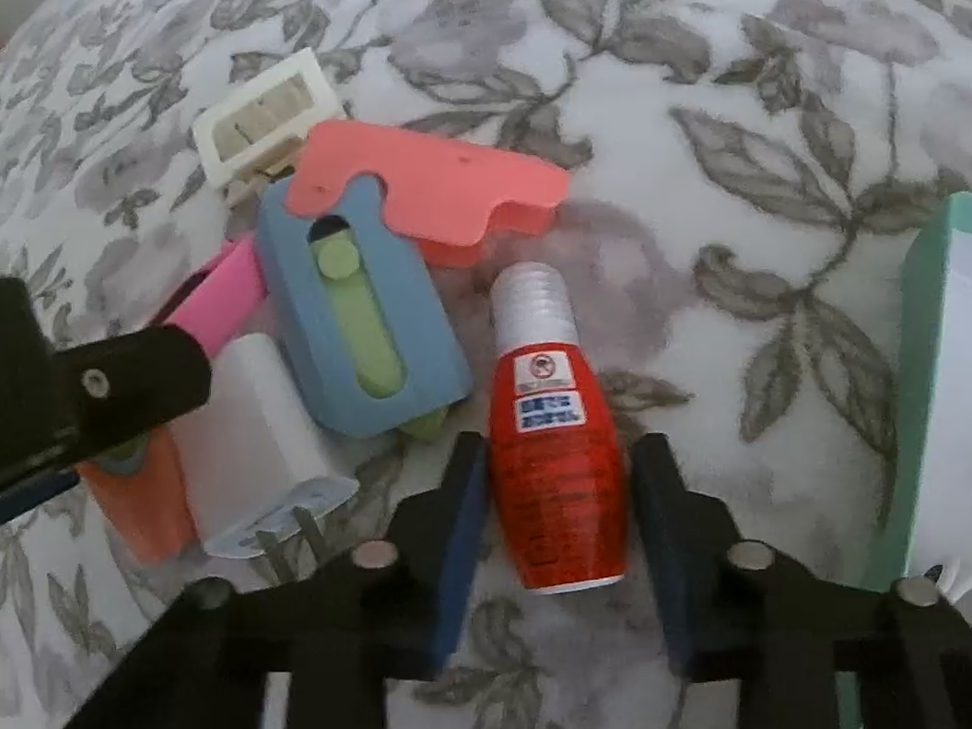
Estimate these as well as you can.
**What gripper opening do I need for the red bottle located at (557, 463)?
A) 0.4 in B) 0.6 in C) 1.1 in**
C

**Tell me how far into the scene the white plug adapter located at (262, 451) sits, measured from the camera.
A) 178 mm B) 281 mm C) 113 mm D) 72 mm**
C

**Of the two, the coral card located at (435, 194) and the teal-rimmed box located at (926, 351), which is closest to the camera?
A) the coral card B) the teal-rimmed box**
B

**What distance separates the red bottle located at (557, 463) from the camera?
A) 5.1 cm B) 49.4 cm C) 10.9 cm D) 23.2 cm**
C

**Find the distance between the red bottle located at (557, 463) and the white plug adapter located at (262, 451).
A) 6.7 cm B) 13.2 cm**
A

